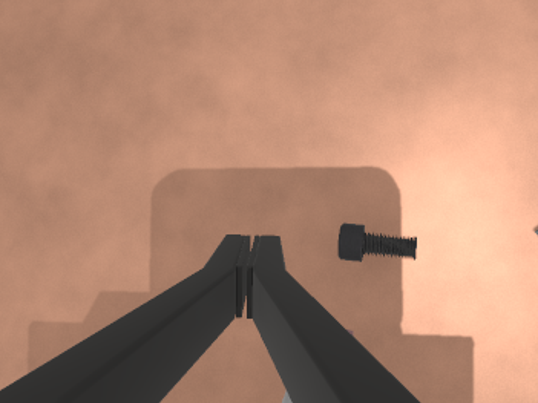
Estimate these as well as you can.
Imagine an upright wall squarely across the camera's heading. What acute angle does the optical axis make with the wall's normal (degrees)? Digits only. 76
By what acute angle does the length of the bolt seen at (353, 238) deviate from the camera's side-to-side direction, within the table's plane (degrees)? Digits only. 6
